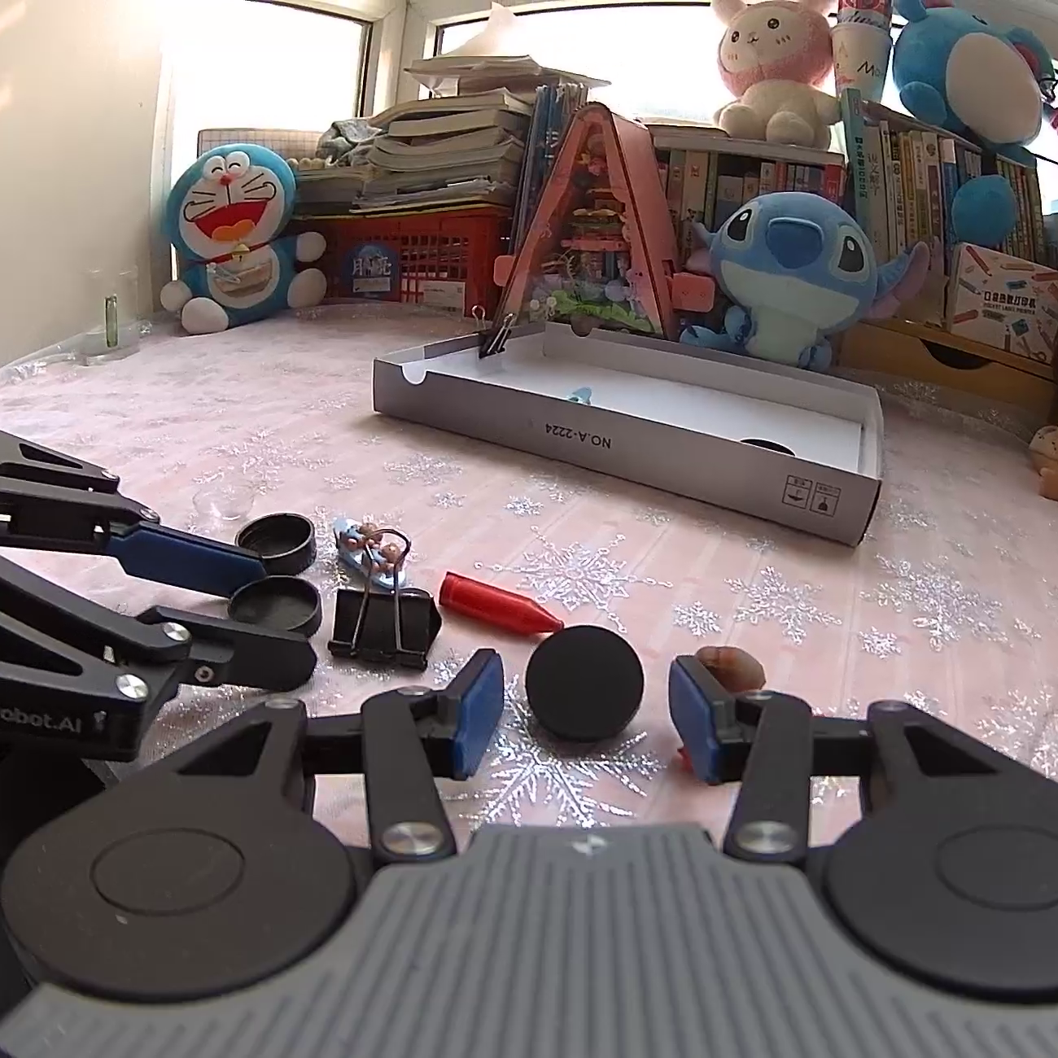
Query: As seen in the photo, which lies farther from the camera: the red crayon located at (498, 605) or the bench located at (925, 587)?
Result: the bench
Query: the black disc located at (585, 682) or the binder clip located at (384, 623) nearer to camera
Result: Looks like the black disc.
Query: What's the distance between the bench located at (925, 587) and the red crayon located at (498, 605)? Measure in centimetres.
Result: Approximately 18.7 cm.
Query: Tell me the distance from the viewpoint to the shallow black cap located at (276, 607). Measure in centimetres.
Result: Close to 18.3 cm.
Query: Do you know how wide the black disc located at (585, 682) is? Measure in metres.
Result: I'd say 0.030 m.
